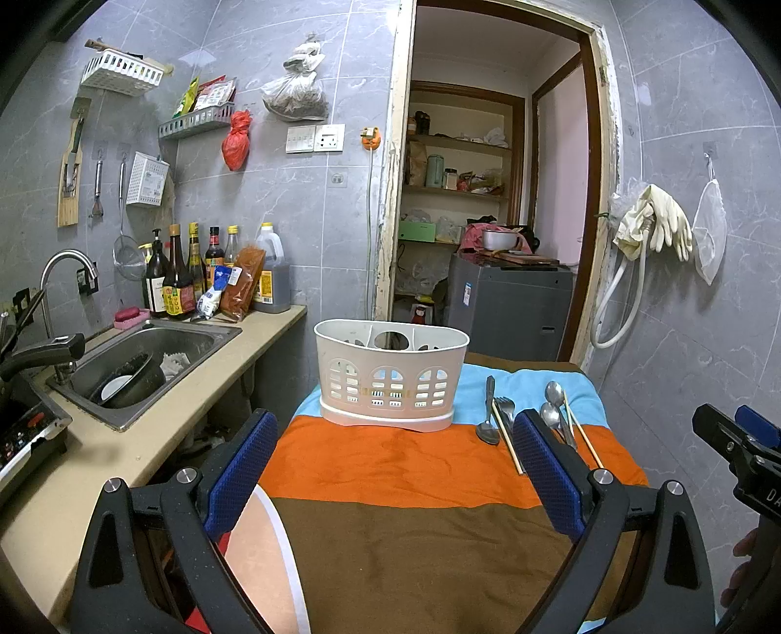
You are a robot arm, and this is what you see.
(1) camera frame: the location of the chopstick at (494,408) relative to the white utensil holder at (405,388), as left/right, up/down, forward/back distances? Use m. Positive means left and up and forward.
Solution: [-0.145, -0.054, 0.088]
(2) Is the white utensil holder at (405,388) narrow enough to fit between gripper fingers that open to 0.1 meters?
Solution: nope
